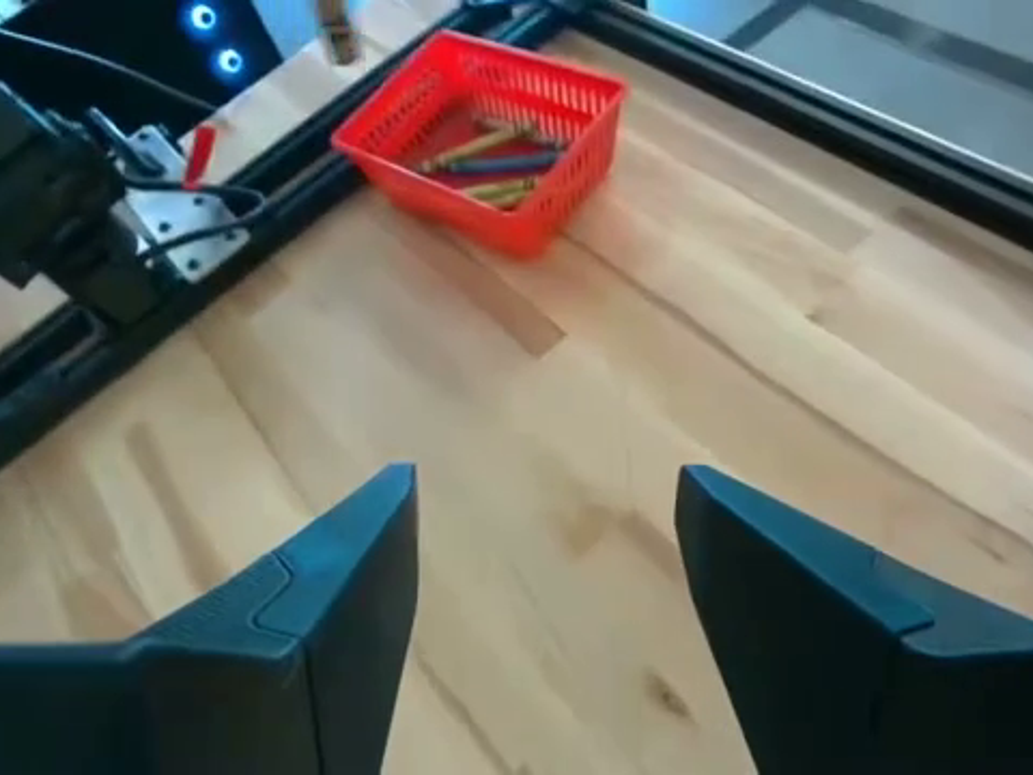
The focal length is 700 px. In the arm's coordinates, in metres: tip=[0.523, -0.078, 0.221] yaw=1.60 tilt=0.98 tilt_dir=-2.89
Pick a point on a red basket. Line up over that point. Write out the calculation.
Red basket: at (487, 134)
Spot straight below the gripper: (689, 713)
Gap right in the picture ≈ -0.079 m
Gap up in the picture ≈ 0.361 m
Picture right, in the arm's axes = (cos(yaw), sin(yaw)) = (cos(1.60), sin(1.60)) = (-0.029, 1.000)
Picture up, in the arm's axes = (-sin(yaw), cos(yaw)) = (-1.000, -0.029)
Move = gap right * picture right + gap up * picture up = -0.079 * (-0.029, 1.000) + 0.361 * (-1.000, -0.029) = (-0.359, -0.089) m
Target = tip + move = (0.523, -0.078) + (-0.359, -0.089) = (0.164, -0.167) m
Distance to move = sqrt((-0.359)^2 + (-0.089)^2) = 0.370 m
Lined up already (within 0.02 m)? 0.370 >= 0.02, so no
